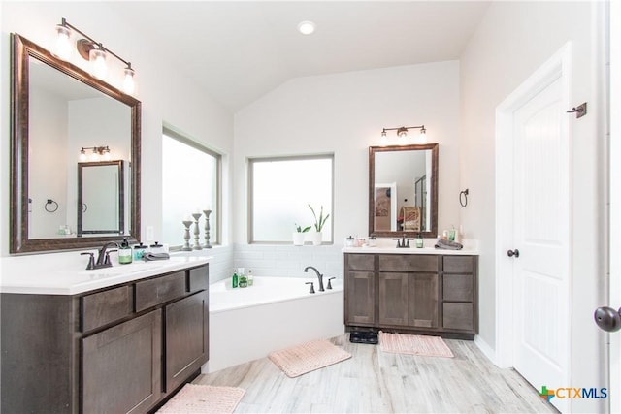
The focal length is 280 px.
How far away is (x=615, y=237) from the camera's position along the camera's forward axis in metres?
0.77

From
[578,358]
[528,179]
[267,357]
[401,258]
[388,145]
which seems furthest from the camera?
[388,145]

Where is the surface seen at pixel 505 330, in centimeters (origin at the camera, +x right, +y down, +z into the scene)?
(158, 100, 224)

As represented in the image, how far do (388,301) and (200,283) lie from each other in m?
1.89

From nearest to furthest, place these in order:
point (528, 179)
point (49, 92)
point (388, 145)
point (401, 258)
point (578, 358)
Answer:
1. point (578, 358)
2. point (49, 92)
3. point (528, 179)
4. point (401, 258)
5. point (388, 145)

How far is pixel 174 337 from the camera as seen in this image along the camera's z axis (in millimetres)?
1796

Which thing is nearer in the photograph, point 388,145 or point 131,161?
point 131,161

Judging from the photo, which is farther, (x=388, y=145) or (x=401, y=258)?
(x=388, y=145)

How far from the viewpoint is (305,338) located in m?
2.71

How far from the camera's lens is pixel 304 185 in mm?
3793

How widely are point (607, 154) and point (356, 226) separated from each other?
8.05 feet

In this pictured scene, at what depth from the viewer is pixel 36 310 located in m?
1.21

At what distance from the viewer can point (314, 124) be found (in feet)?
11.9

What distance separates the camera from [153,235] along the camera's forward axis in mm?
2330

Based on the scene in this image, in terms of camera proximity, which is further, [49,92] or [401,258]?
[401,258]

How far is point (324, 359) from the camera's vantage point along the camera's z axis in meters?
2.40

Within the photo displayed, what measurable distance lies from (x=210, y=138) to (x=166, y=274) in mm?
1943

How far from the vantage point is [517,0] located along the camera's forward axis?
2010mm

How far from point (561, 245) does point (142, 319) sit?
2528 mm

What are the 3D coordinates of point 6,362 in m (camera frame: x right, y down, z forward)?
(-1.35, 0.69, 1.22)

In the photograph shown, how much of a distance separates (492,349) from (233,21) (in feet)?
12.0

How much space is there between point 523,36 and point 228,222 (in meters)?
3.40

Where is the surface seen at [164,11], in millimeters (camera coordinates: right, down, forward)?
(-1127, -1513, 2129)
